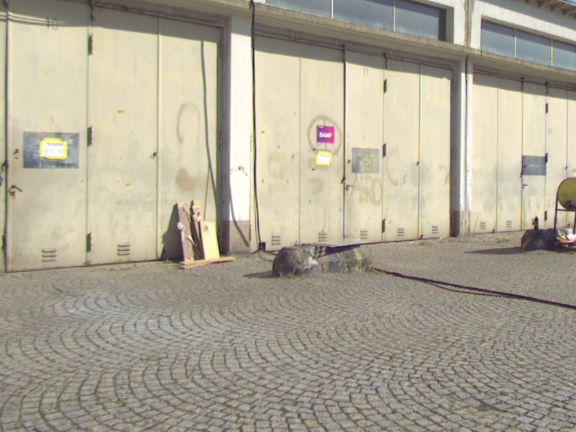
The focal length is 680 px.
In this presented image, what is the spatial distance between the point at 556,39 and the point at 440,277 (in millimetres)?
10818

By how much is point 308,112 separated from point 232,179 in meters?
2.06

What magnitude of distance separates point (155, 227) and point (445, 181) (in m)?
6.87

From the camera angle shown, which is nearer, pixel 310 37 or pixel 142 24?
pixel 142 24

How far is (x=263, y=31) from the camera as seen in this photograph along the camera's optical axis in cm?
1123

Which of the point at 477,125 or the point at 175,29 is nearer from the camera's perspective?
the point at 175,29

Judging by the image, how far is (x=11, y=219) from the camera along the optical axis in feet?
29.2

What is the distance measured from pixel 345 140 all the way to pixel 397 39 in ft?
7.42

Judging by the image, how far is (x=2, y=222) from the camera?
884cm

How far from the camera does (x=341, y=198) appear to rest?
12.5m

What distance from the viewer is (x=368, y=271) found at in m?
9.24

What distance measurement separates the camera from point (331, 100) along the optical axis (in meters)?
12.3

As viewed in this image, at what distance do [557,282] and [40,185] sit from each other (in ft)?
22.7

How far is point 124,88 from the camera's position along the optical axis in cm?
977

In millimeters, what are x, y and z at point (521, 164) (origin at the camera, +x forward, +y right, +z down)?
(16230, 5676, -1196)

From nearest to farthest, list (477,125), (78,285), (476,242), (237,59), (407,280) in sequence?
(78,285) < (407,280) < (237,59) < (476,242) < (477,125)

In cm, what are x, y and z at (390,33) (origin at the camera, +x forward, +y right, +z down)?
(1253, 194, -330)

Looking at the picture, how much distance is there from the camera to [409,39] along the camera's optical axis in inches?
518

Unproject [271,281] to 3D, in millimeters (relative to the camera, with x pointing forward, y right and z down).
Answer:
(8410, -190, 767)

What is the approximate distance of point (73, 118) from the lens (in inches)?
367

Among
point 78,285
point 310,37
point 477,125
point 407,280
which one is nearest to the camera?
point 78,285

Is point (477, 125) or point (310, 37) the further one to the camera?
point (477, 125)

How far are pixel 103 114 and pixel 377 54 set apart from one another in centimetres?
574
